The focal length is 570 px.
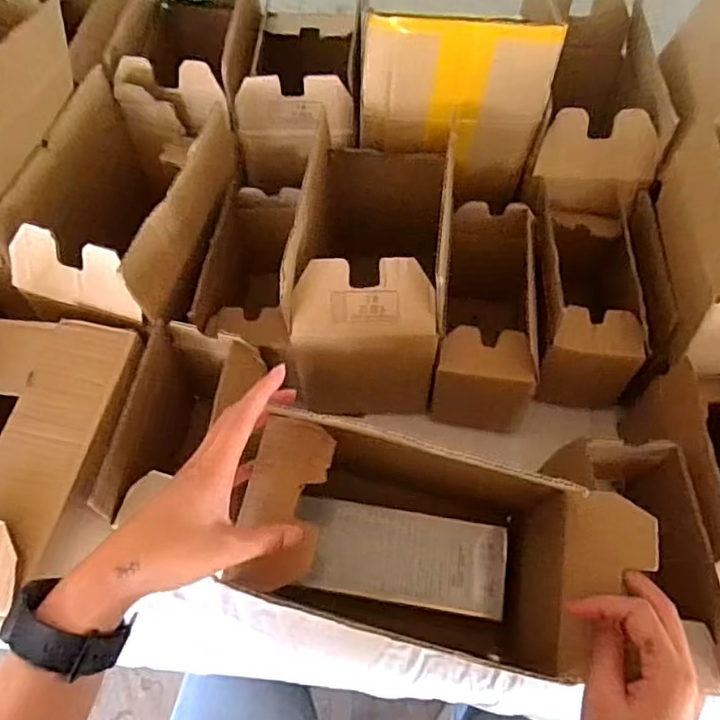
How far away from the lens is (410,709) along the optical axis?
3.383 ft

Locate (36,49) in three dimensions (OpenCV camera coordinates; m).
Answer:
(-0.264, -0.254, 0.469)

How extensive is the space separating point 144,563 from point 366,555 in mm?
240

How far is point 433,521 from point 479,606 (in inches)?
3.12

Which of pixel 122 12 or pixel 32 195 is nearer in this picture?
pixel 32 195

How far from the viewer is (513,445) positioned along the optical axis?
614mm

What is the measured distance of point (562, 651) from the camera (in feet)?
1.25

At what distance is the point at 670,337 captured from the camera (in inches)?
20.77

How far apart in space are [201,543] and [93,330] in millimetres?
245

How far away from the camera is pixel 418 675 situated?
1.702 ft

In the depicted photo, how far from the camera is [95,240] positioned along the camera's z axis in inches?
24.75

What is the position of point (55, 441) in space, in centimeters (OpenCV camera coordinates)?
(-23.2, 6.2, 43.6)

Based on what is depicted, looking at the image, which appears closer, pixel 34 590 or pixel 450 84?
pixel 34 590

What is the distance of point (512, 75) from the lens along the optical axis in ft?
1.76

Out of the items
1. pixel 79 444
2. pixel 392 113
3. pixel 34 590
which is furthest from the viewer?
pixel 392 113

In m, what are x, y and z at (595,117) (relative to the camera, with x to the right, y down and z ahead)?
(0.237, -0.244, 0.577)

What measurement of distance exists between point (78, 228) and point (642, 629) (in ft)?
1.97

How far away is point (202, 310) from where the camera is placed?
557 millimetres

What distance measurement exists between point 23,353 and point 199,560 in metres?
0.26

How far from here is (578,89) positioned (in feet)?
2.45

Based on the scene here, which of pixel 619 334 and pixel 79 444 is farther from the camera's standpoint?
pixel 619 334

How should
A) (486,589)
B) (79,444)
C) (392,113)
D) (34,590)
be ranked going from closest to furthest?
(34,590), (79,444), (486,589), (392,113)

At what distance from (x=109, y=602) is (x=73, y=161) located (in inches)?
16.96
